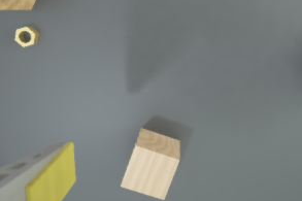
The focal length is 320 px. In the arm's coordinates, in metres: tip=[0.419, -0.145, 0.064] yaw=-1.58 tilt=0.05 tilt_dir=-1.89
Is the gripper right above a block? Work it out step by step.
Block: at (152, 164)
Where the gripper would land: (201, 111)
Error right in the picture ~ -0.028 m
Error up in the picture ~ -0.020 m
Picture right, in the arm's axes = (cos(yaw), sin(yaw)) = (cos(-1.58), sin(-1.58)) = (-0.009, -1.000)
Picture up, in the arm's axes = (-sin(yaw), cos(yaw)) = (1.000, -0.009)
Move = error right * picture right + error up * picture up = -0.028 * (-0.009, -1.000) + (-0.020) * (1.000, -0.009) = (-0.020, 0.028) m
Goal = tip + move = (0.419, -0.145) + (-0.020, 0.028) = (0.399, -0.117) m
Distance to move = sqrt((-0.020)**2 + 0.028**2) = 0.034 m
Lined up (within 0.02 m)? 0.034 >= 0.02, so no
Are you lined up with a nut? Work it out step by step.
Nut: at (23, 40)
Where the gripper would land: (201, 111)
Error right in the picture ~ -0.097 m
Error up in the picture ~ 0.042 m
Picture right, in the arm's axes = (cos(yaw), sin(yaw)) = (cos(-1.58), sin(-1.58)) = (-0.009, -1.000)
Picture up, in the arm's axes = (-sin(yaw), cos(yaw)) = (1.000, -0.009)
Move = error right * picture right + error up * picture up = -0.097 * (-0.009, -1.000) + 0.042 * (1.000, -0.009) = (0.043, 0.097) m
Goal = tip + move = (0.419, -0.145) + (0.043, 0.097) = (0.462, -0.048) m
Distance to move = sqrt(0.043**2 + 0.097**2) = 0.106 m
Lined up (within 0.02 m)? 0.106 >= 0.02, so no
